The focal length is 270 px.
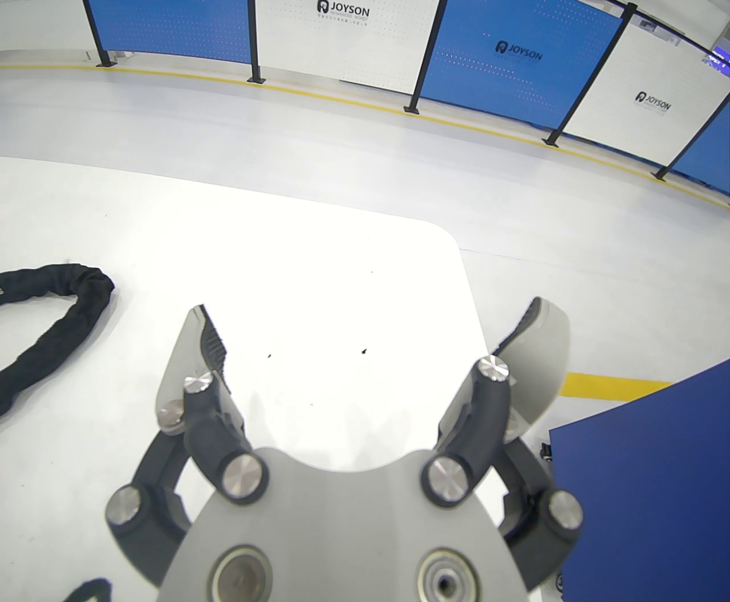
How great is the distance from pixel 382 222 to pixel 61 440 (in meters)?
0.41

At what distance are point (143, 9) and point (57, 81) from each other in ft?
3.05

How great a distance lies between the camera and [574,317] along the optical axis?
121.7cm

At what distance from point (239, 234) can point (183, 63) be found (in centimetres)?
312.5

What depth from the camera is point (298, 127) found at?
1.91 m

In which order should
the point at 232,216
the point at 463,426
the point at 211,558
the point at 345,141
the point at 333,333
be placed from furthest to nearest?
the point at 345,141, the point at 232,216, the point at 333,333, the point at 463,426, the point at 211,558

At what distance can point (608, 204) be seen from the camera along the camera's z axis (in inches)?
76.51

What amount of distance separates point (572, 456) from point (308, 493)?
3.308 ft

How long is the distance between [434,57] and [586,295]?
2166mm

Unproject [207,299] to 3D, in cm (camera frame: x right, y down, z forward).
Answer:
(-14.9, 0.6, 29.0)

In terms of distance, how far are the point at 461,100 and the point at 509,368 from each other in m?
3.02

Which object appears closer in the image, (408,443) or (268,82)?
(408,443)

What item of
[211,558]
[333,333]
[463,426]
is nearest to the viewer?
[211,558]

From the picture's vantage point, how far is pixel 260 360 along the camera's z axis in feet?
0.85

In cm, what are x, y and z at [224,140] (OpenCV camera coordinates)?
(-76.9, -95.9, 168.6)

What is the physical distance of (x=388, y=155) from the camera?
6.048 ft

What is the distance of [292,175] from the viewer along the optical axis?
155.1 centimetres

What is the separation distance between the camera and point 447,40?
2.01 m

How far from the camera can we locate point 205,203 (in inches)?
14.96

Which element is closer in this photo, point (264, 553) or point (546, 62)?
point (264, 553)

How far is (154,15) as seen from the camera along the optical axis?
204.3 centimetres

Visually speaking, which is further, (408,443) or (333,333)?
(333,333)

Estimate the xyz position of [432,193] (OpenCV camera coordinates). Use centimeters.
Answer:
(51.2, -61.1, 164.3)
